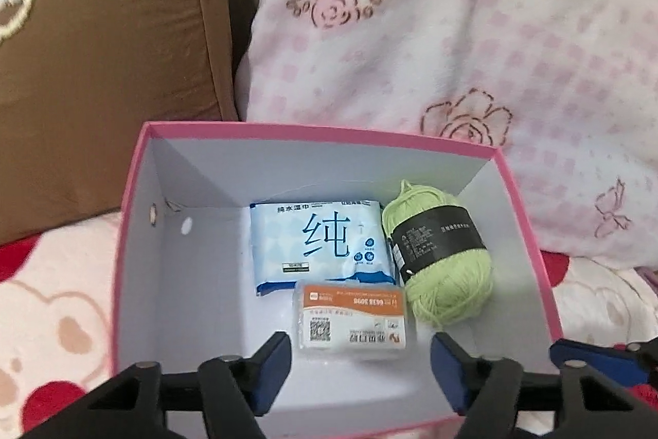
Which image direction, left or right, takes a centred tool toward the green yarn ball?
right
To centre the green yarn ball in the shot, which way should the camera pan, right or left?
right
